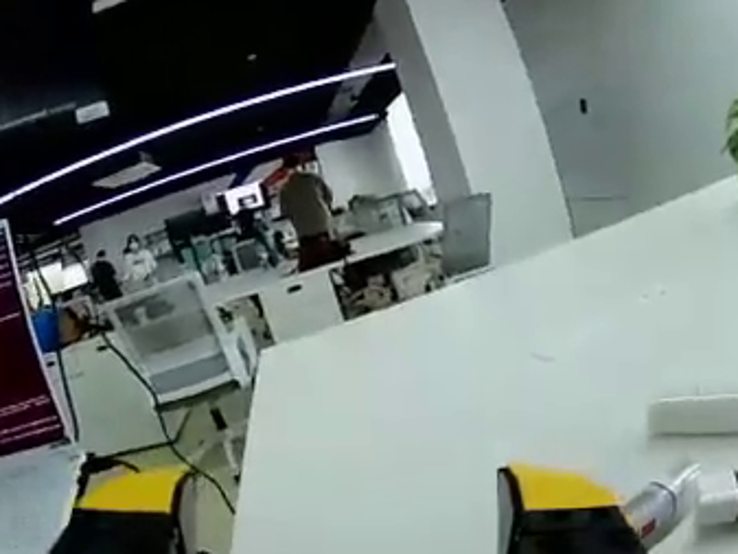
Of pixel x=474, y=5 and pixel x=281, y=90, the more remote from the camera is pixel x=281, y=90.
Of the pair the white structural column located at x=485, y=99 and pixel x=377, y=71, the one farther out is pixel x=377, y=71.
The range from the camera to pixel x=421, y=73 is 10.2 feet.
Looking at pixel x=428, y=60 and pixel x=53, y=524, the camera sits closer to pixel x=53, y=524.
